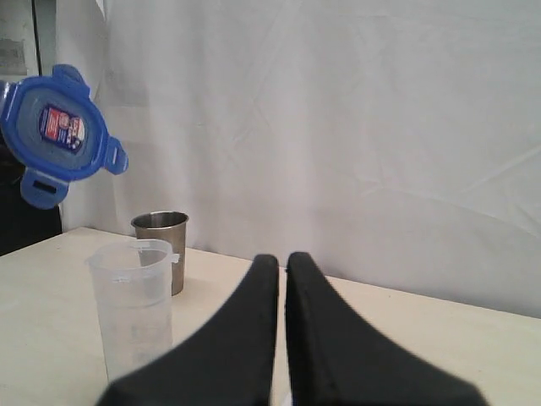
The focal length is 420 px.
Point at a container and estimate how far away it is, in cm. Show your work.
Pixel: (136, 305)
Opposite edges: (98, 314), (170, 302)
Size in the image = √((170 − 98)² + (314 − 302)²) = 73 px
Real size ≈ 7.1 cm
Depth = focal length × real size / size in the image = 420 × 7.1 / 73 = 40.8 cm
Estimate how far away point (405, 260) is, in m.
0.746
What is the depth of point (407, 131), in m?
0.703
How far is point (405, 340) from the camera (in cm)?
58.4
